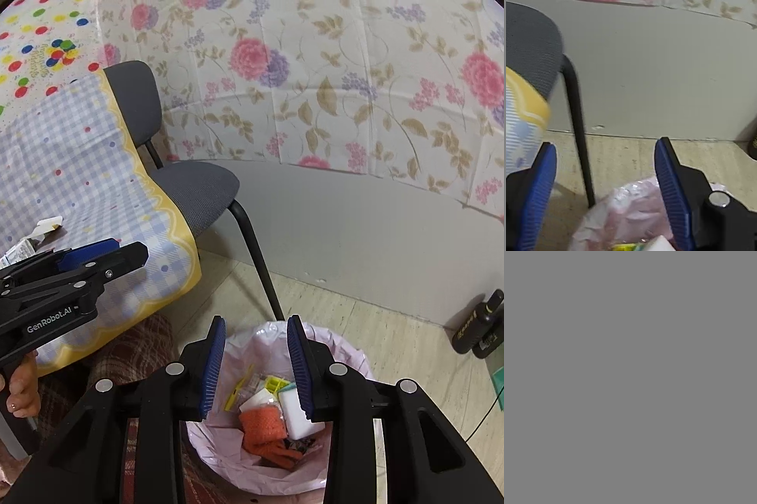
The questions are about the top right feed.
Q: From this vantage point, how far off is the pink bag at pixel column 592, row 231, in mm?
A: roughly 343 mm
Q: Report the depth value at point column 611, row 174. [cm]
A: roughly 73.8 cm
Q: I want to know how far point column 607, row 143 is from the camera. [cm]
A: roughly 80.1 cm
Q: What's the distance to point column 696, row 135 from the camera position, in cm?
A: roughly 83.7 cm
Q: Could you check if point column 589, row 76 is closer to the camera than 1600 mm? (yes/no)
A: yes
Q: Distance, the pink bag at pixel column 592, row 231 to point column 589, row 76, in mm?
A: roughly 408 mm
